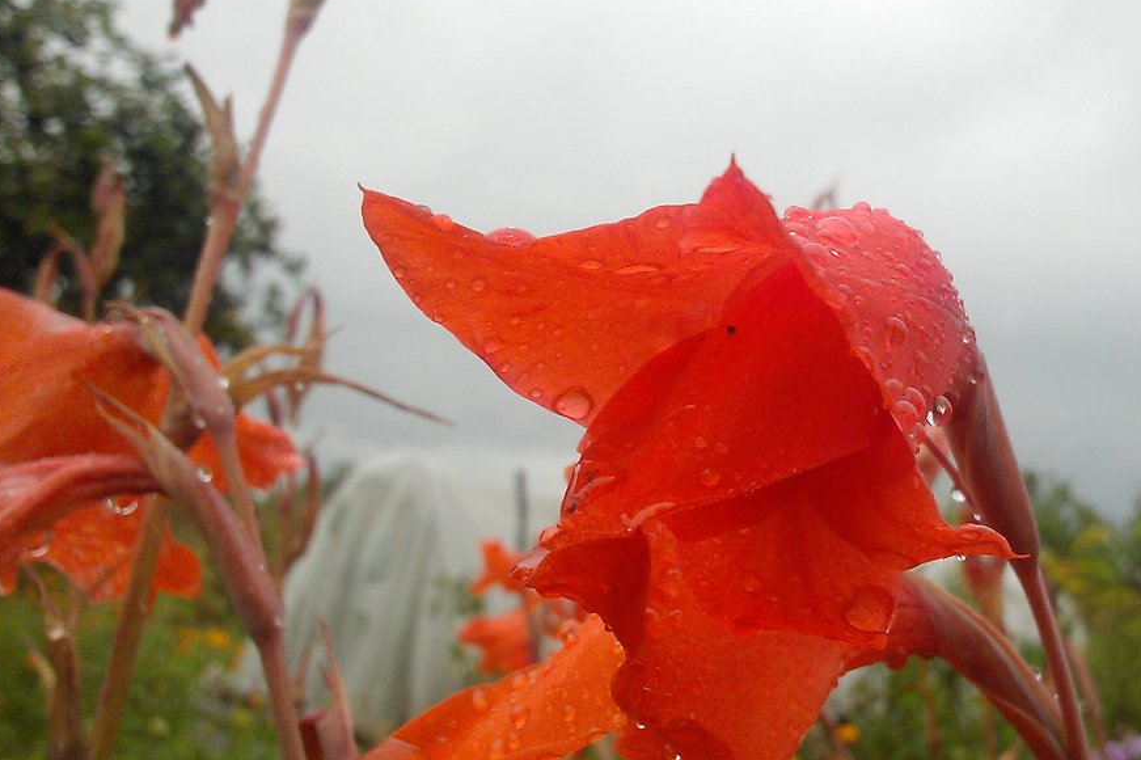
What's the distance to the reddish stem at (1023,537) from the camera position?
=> 19.1 centimeters
